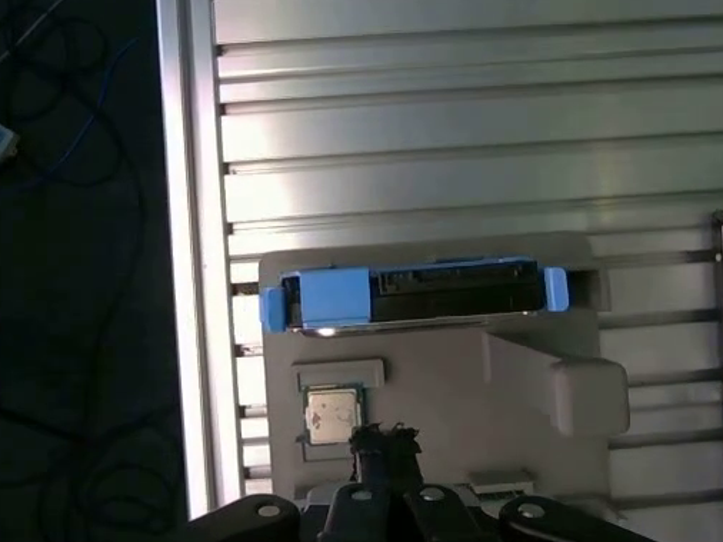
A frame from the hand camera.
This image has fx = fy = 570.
I'm curious how wide the small silver chip @ [333, 408] is. Use cm. Round it. Just the number.
=> 3
Give me the depth of the small silver chip @ [333, 408]. Use cm. Round it. Just the number.
=> 35
